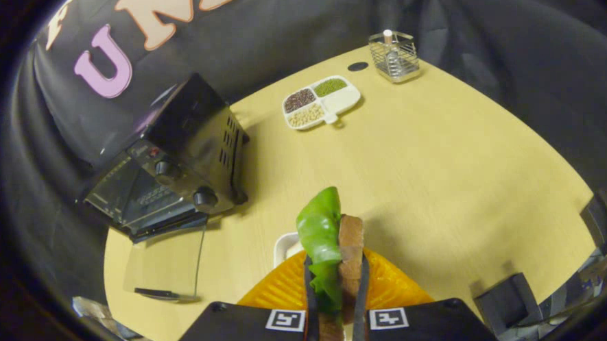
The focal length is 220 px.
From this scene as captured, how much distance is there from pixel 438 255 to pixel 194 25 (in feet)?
2.555

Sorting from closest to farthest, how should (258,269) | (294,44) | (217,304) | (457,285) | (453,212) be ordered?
(217,304), (457,285), (453,212), (258,269), (294,44)

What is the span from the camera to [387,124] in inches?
12.37

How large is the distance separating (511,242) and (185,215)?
1.512 ft

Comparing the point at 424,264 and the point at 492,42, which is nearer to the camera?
the point at 424,264

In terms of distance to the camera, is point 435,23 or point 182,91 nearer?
point 182,91

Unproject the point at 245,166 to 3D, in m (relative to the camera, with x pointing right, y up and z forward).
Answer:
(-0.102, 0.007, 0.386)

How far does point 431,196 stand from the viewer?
0.226m

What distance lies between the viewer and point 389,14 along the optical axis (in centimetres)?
48.8

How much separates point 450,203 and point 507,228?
84mm

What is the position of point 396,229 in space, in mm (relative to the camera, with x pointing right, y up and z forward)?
(100, -77, 225)

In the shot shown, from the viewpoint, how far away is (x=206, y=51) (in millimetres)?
528

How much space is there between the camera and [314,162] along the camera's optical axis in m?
0.326

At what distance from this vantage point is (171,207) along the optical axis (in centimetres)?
36.4

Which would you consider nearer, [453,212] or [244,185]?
[453,212]

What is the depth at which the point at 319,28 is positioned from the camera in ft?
1.712

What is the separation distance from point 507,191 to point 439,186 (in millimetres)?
92

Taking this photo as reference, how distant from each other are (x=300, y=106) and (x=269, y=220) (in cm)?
26.5

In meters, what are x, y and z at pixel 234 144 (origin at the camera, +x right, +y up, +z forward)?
(-0.126, 0.052, 0.396)

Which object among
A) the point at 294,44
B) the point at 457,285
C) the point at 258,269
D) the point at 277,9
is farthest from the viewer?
the point at 294,44

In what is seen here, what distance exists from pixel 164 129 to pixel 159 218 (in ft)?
0.719

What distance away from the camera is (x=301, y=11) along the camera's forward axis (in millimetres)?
471

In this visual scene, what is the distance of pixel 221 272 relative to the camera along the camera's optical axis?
0.276m
